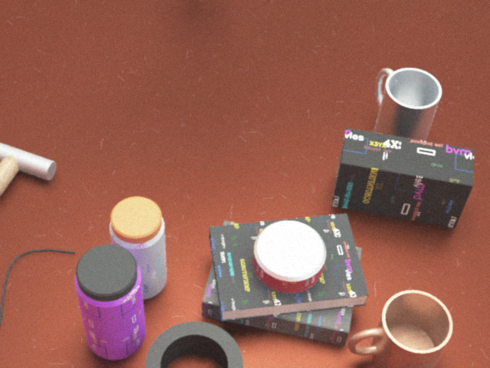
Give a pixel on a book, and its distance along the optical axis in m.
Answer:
[266,301], 1.004 m

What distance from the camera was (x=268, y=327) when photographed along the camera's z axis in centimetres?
104.2

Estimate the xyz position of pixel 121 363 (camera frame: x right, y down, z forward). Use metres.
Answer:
(-0.145, 0.211, 1.011)

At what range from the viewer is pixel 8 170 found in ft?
3.763

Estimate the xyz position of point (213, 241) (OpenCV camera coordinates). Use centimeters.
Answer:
(-3.9, 7.0, 105.1)

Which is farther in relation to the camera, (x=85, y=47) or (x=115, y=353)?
(x=85, y=47)

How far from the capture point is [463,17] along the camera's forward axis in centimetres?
141.3

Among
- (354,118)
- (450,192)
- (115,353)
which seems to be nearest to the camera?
(115,353)

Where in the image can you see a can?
[289,257]

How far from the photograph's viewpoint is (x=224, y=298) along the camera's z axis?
1.003 m

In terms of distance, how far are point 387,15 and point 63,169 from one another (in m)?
0.589

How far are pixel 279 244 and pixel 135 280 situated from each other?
7.37 inches

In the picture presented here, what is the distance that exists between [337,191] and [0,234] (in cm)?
44.2

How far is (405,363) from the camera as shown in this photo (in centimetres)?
97.7

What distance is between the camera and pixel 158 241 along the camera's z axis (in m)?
0.979

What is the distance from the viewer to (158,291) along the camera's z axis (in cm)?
106.2

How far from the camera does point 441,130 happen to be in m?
1.258

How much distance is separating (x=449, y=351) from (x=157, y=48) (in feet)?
2.080

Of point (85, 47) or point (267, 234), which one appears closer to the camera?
point (267, 234)
